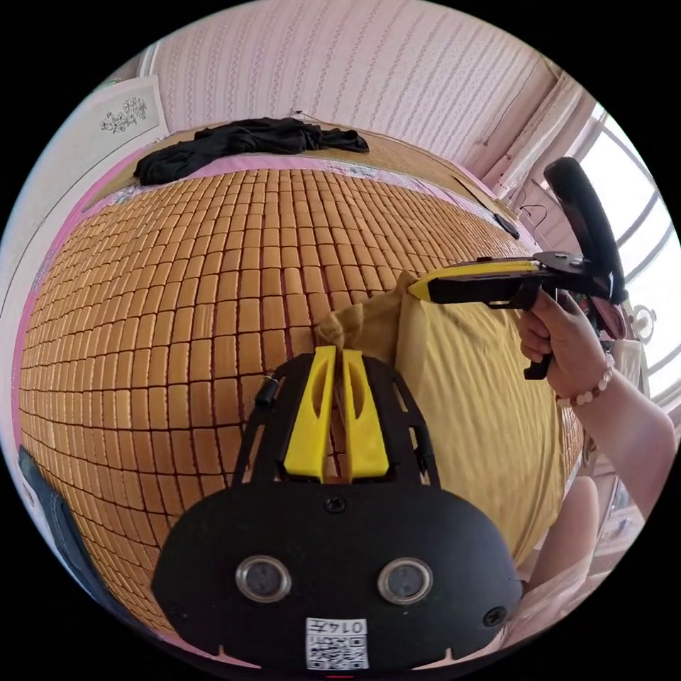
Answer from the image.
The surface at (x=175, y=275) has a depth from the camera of 20 centimetres.
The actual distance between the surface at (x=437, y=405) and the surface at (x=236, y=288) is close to 28 centimetres.
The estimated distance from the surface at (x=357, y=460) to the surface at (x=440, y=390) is 20 centimetres.
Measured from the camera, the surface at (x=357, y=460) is 6 centimetres away.
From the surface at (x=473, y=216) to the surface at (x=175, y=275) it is 89 centimetres.
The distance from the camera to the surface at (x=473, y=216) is 55 centimetres.
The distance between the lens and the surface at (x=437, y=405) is 22 centimetres.
